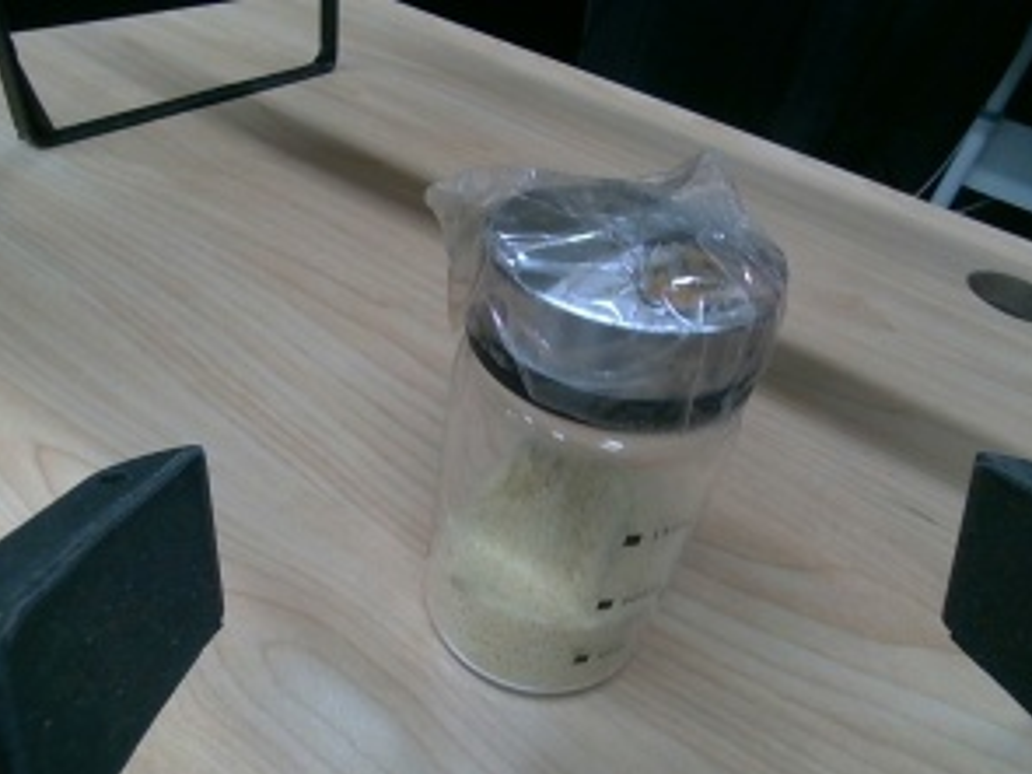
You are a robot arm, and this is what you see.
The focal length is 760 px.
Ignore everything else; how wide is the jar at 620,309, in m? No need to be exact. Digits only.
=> 0.05
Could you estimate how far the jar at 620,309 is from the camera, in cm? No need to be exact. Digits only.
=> 12
